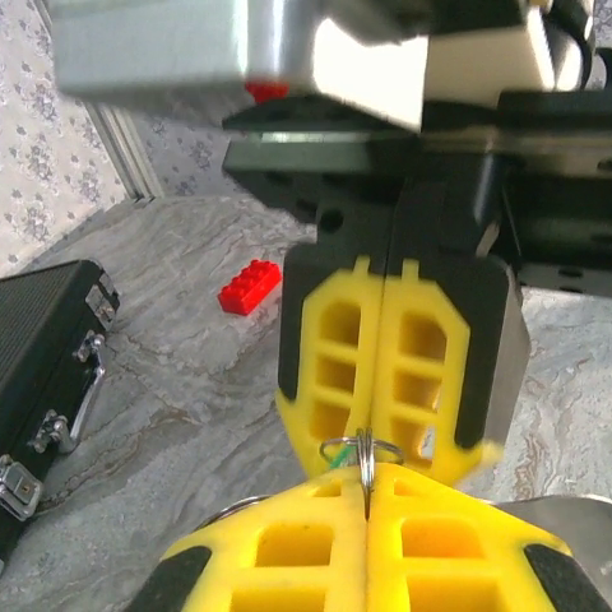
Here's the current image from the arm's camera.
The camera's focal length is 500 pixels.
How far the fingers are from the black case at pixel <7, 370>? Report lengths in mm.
377 millimetres.

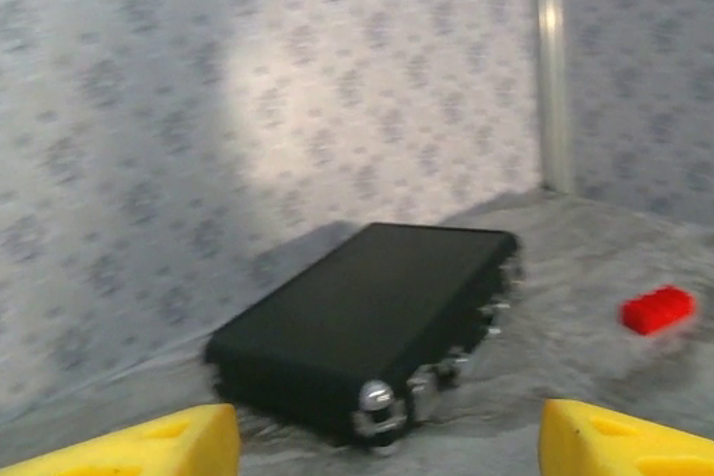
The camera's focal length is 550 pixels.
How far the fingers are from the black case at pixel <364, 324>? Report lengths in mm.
387 millimetres.

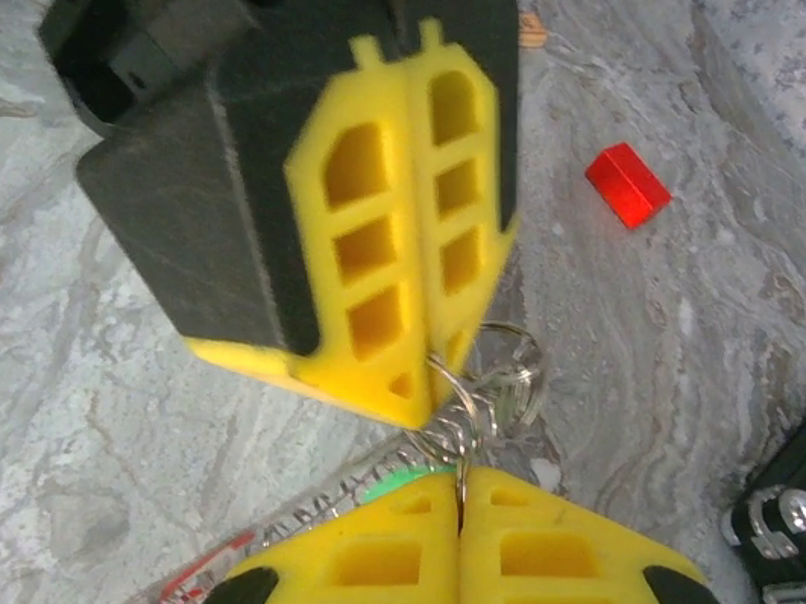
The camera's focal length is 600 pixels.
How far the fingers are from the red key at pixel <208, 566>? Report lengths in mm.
206 millimetres.

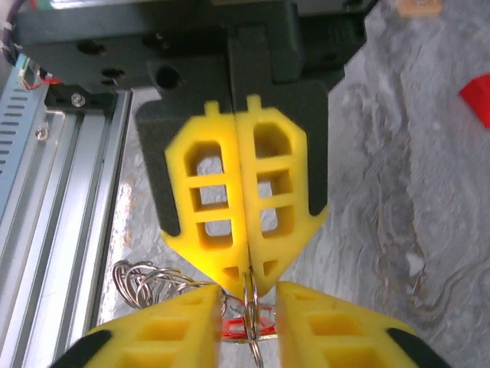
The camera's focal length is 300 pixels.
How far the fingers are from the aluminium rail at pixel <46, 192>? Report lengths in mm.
273 millimetres.

